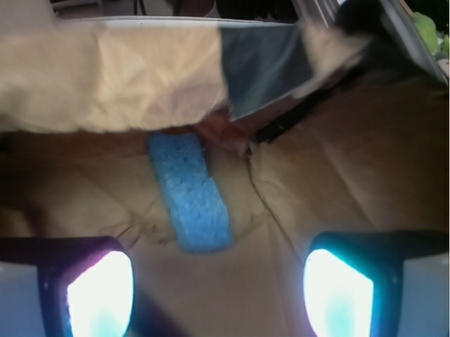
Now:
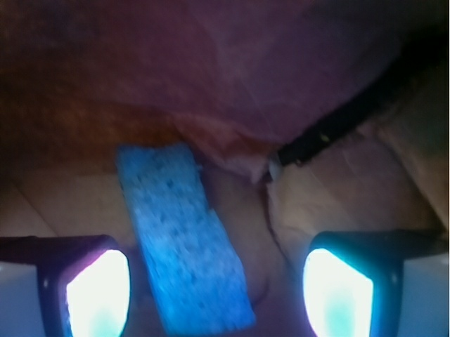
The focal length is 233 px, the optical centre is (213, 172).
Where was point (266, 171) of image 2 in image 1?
[248, 148]
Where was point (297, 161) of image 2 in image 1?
[267, 139]
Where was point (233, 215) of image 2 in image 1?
[226, 177]
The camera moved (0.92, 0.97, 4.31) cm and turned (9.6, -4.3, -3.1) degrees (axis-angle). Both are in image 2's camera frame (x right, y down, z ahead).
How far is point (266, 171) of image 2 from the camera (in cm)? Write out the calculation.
Same point in image 1: (248, 148)
Lens distortion: small
Without the rotation = (248, 148) rotated by (-9.6, 4.3, 3.1) degrees = (266, 190)
Parallax in y = 190 − 171 = 19 px
Pixels from centre = 190 − 172 = 18 px
Depth = (focal length × move down − pixels from centre × move ahead) / parallax = (233 × 0.97 − 18 × 4.31) / 19 = (226.01 − 77.58) / 19 = 148.43 / 19 = 7.8 cm
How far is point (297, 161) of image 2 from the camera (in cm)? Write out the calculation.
Same point in image 1: (267, 139)
Lens distortion: small
Without the rotation = (267, 139) rotated by (-9.6, 4.3, 3.1) degrees = (286, 181)
Parallax in y = 181 − 161 = 20 px
Pixels from centre = 181 − 172 = 9 px
Depth = (focal length × move down − pixels from centre × move ahead) / parallax = (233 × 0.97 − 9 × 4.31) / 20 = (226.01 − 38.79) / 20 = 187.22 / 20 = 9.4 cm
